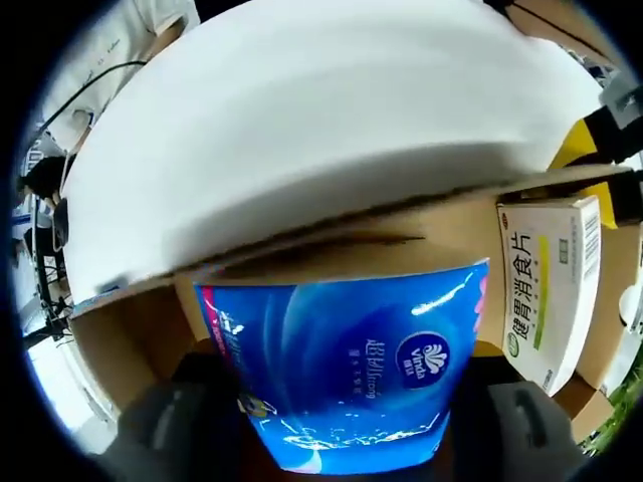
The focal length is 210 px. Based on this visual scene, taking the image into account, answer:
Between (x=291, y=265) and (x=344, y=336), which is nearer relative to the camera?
(x=344, y=336)

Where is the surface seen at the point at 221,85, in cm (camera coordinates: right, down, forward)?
(-8.2, -11.4, 10.2)

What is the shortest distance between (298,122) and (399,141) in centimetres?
5.8

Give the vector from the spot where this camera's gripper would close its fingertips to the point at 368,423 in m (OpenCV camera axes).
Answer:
(0.002, 0.017, -0.065)

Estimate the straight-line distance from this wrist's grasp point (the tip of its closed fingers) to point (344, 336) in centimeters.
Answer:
7.6

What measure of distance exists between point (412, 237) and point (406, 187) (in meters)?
0.027

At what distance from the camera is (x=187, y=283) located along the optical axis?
0.117m

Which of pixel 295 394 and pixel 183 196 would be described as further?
pixel 183 196

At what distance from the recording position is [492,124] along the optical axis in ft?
0.320

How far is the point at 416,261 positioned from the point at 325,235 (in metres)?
0.051

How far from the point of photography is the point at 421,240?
0.350ft

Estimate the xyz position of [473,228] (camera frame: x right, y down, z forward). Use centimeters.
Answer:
(8.0, -1.0, 10.4)

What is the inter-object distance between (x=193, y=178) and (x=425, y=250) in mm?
150

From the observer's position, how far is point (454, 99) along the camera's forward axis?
3.84 inches

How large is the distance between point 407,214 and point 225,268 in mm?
108

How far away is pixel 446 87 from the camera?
97mm

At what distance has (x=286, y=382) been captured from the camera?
0.060 meters

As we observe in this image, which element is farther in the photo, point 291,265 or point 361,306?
point 291,265

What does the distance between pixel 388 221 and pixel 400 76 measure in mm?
96

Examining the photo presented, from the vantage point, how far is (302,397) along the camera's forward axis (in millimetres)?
61

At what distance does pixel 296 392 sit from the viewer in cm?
6.1

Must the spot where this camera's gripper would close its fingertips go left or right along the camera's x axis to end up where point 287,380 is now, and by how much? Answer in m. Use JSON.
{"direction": "left", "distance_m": 0.028}

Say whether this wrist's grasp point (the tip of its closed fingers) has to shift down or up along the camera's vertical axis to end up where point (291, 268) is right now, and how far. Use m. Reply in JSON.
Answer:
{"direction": "up", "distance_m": 0.043}

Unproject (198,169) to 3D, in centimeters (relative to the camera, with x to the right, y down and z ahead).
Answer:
(-9.0, -5.0, 11.0)

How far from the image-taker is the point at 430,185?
0.106m
